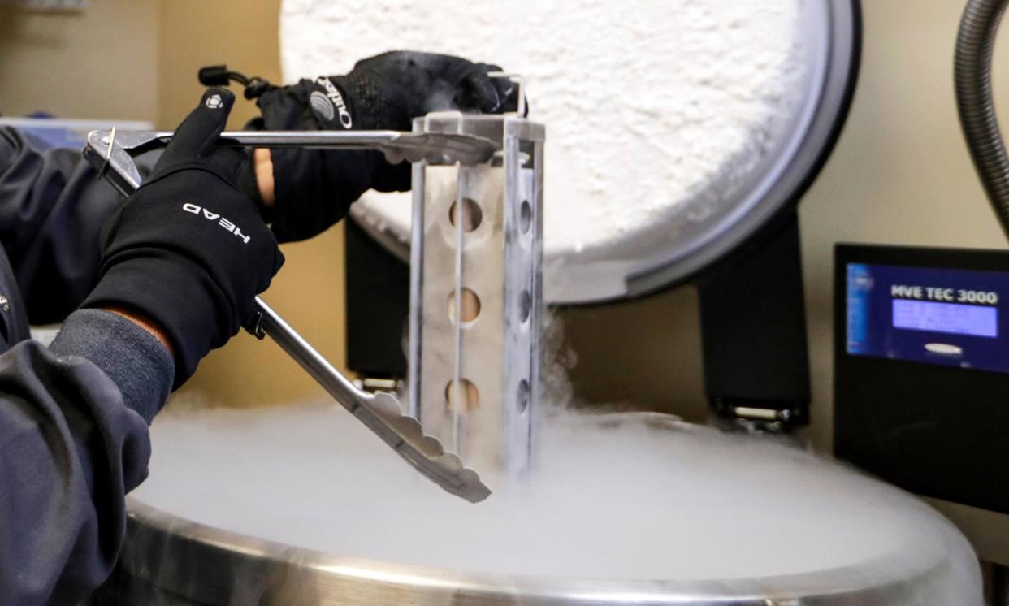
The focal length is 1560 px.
- I'm trying to figure out if the cryogenic storage tank at pixel (x=528, y=531) or pixel (x=576, y=130) is closer to the camera. Which?
- The cryogenic storage tank at pixel (x=528, y=531).
- Would the black glove at pixel (x=188, y=242) be more than 40 centimetres from the camera in this shot?
- Yes.
- For my depth test, please say which of pixel (x=992, y=2) and the gray sleeve cuff is the farther object.
- Pixel (x=992, y=2).
